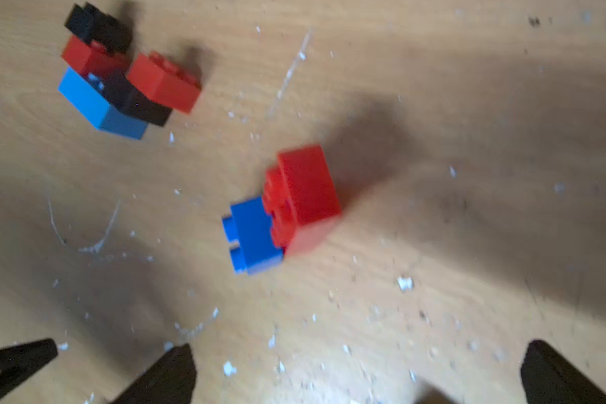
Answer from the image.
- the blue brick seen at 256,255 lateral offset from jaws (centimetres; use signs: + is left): 5
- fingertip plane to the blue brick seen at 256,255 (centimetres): 7
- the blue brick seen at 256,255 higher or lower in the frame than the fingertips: higher
